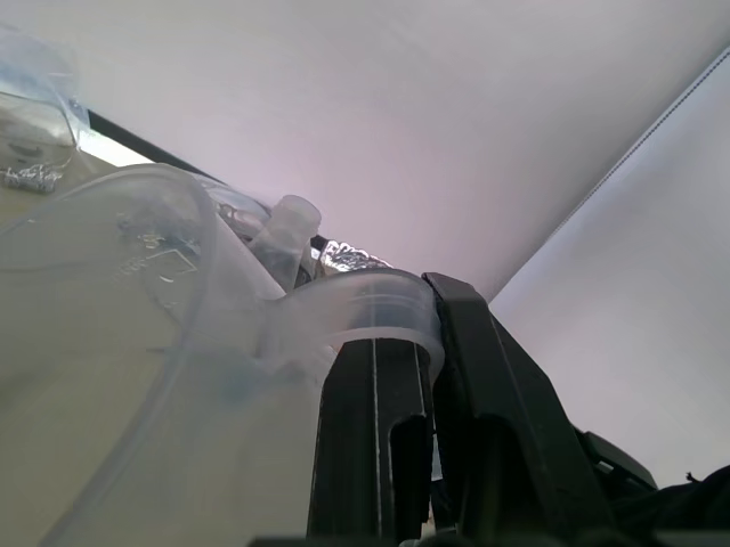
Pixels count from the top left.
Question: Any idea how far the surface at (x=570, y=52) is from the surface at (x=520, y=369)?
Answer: approx. 77.9 centimetres

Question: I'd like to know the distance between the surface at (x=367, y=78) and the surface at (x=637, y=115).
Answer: approx. 45.9 centimetres

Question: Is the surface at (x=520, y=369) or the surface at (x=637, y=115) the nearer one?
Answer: the surface at (x=520, y=369)

